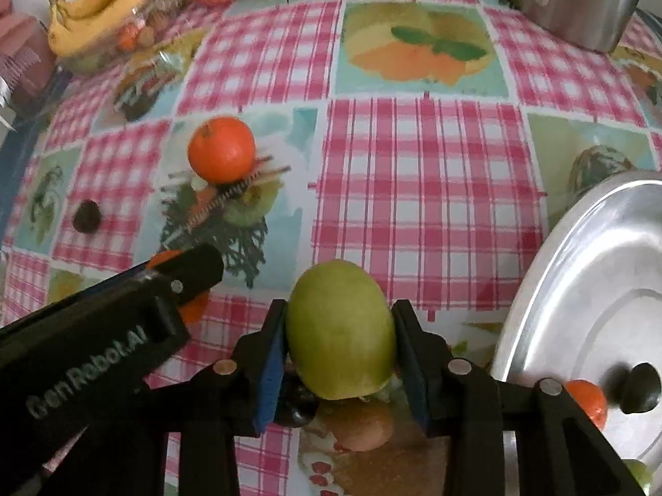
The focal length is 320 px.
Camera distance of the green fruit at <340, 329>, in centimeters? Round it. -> 10
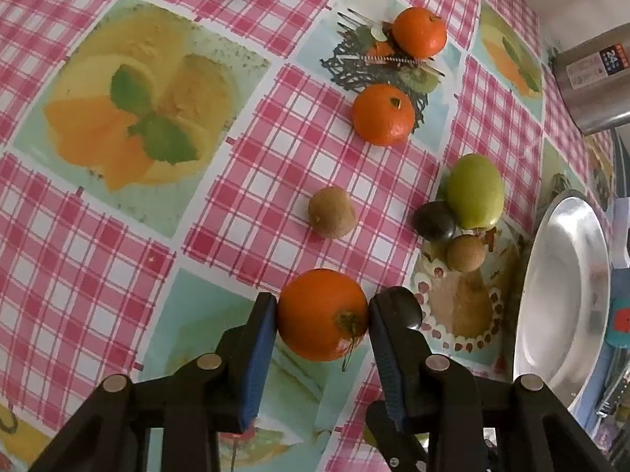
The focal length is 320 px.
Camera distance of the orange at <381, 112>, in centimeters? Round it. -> 16
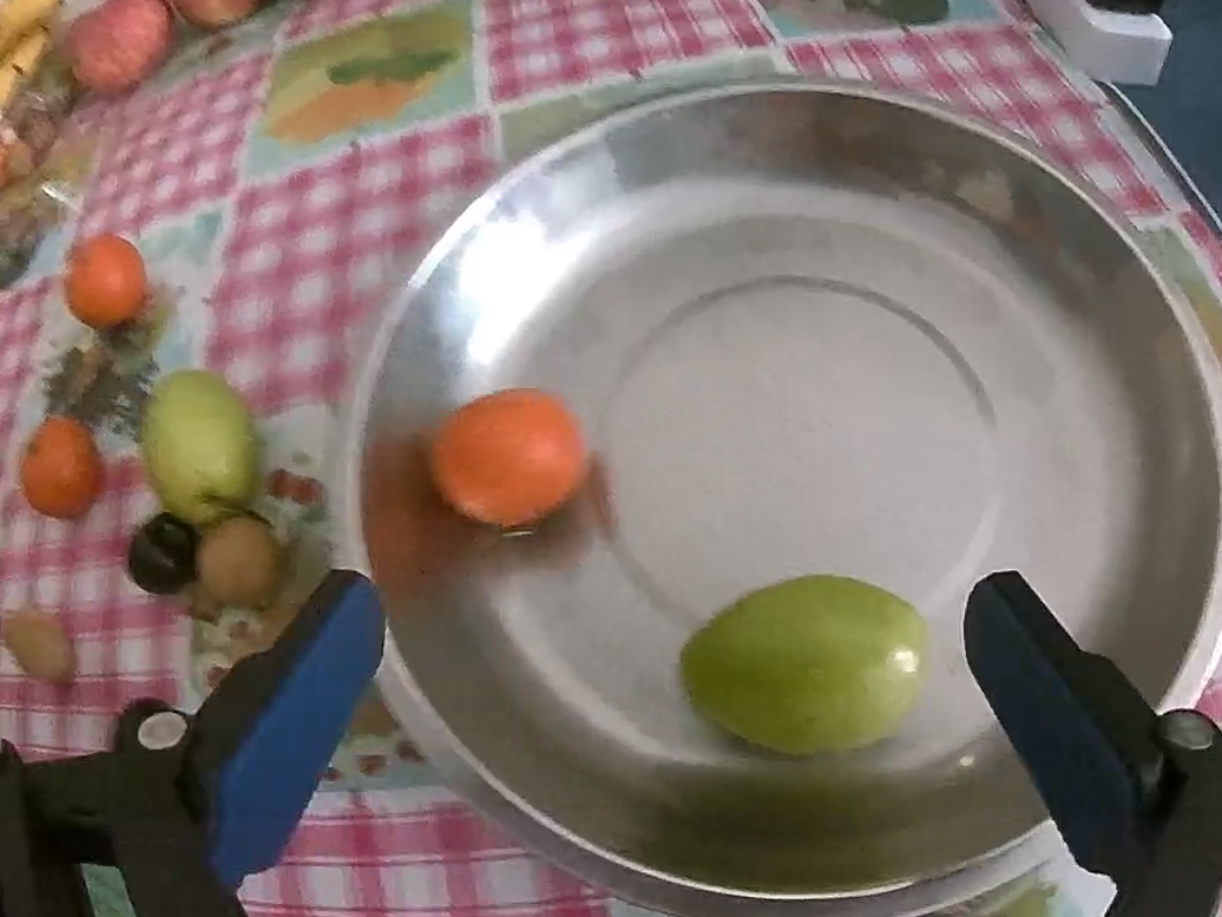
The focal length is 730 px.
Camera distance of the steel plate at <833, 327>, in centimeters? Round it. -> 21
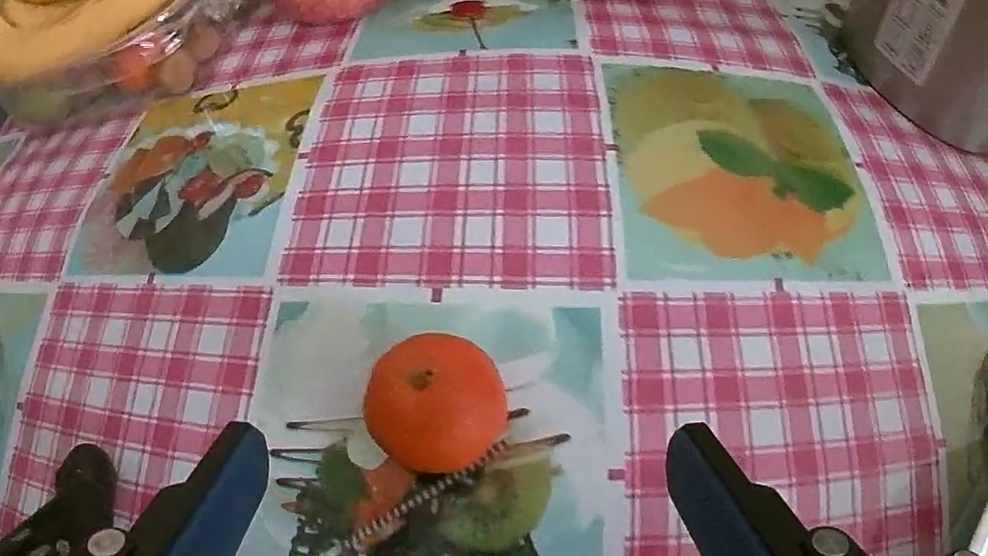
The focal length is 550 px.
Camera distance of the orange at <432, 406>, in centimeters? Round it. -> 14
